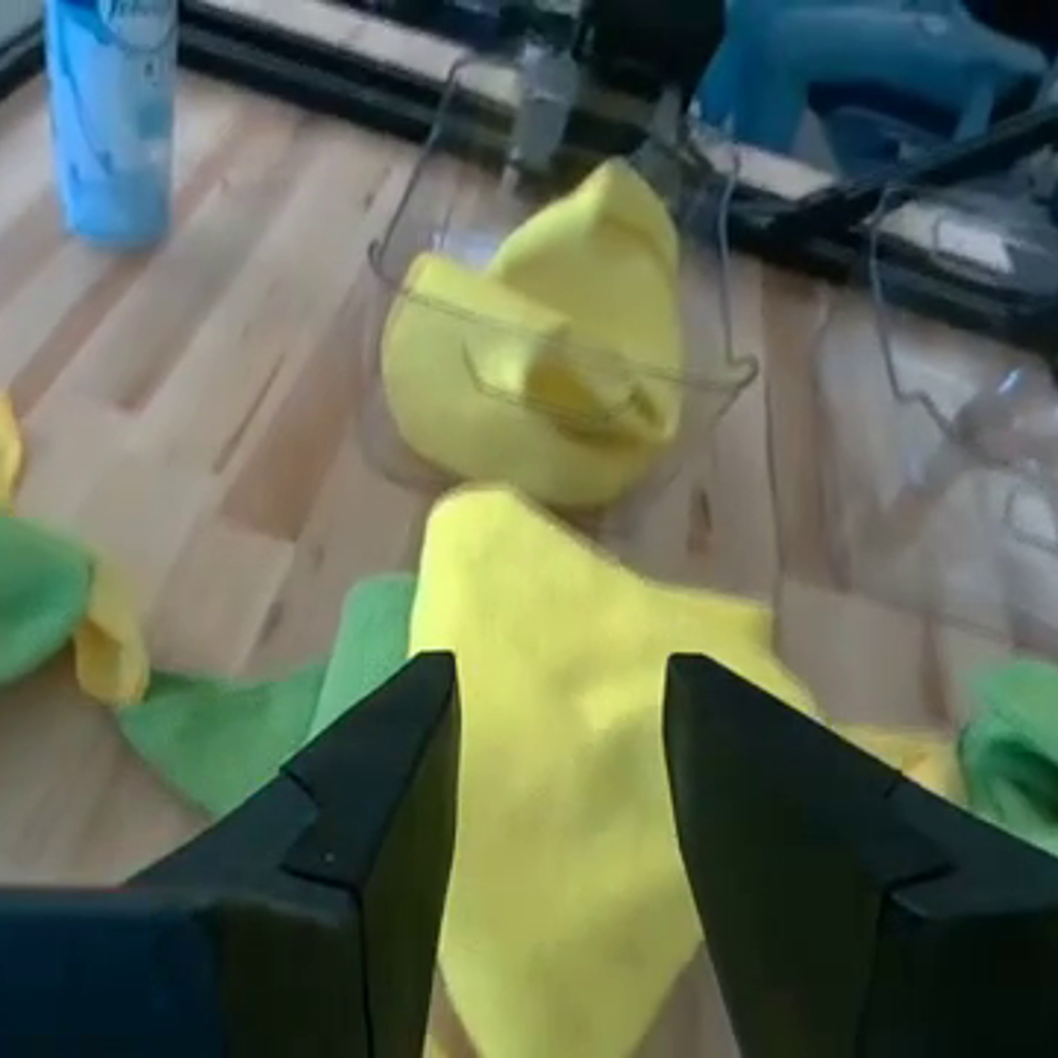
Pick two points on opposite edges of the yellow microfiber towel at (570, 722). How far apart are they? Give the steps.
True size ≈ 15.1 cm
Opposite edges: (447, 989), (639, 576)
Size in pixels = √((639 - 447)² + (989 - 576)²) = 455 px
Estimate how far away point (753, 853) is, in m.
0.080
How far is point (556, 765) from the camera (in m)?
0.292
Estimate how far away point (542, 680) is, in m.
0.305
